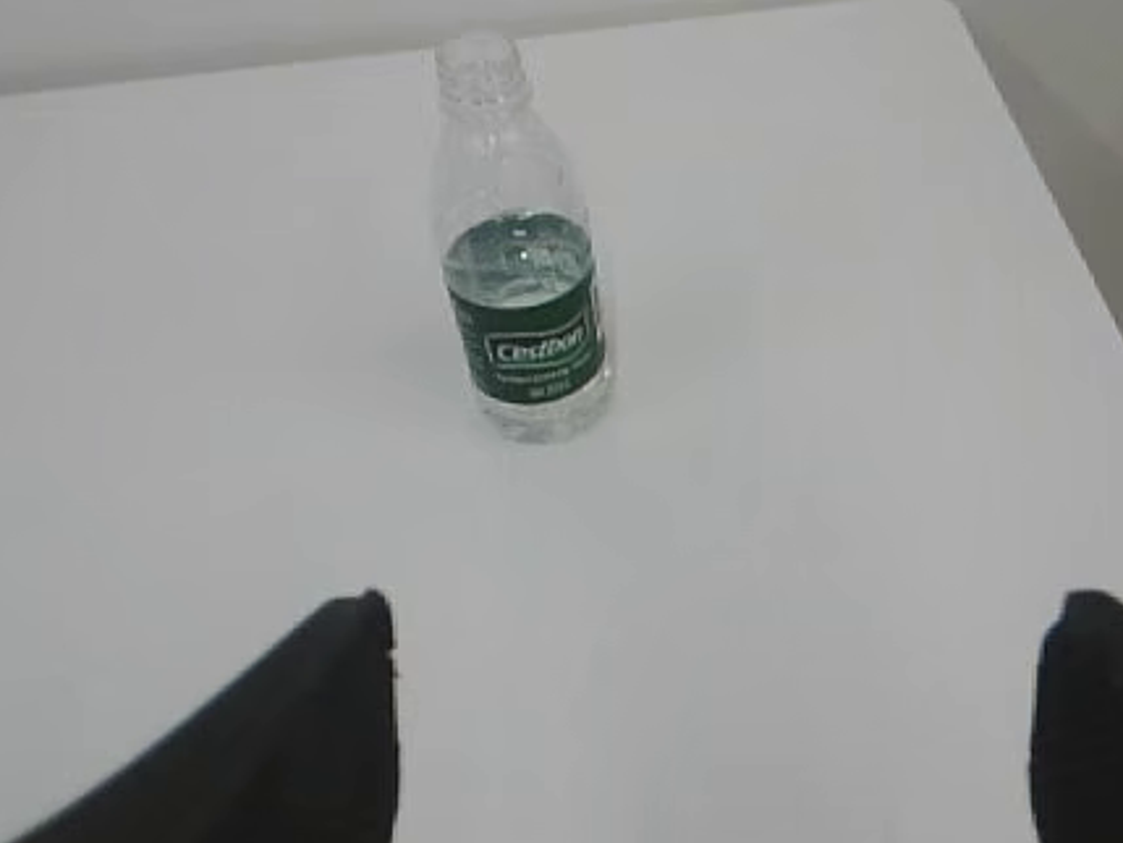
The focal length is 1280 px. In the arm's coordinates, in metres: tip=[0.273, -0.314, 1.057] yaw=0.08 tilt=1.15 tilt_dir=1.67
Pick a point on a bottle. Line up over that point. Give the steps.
Bottle: at (516, 247)
Spot straight below the gripper: below the picture
Offset right in the picture ≈ -0.072 m
Offset up in the picture ≈ 0.281 m
Picture right, in the arm's axes = (cos(yaw), sin(yaw)) = (cos(0.08), sin(0.08)) = (0.997, 0.080)
Picture up, in the arm's axes = (-sin(yaw), cos(yaw)) = (-0.080, 0.997)
Move = offset right × picture right + offset up × picture up = -0.072 × (0.997, 0.080) + 0.281 × (-0.080, 0.997) = (-0.094, 0.274) m
New position = tip + move = (0.273, -0.314) + (-0.094, 0.274) = (0.179, -0.040) m
Distance to move = √((-0.094)² + 0.274²) = 0.290 m
Lined up already (within 0.02 m)? 0.290 ≥ 0.02, so no
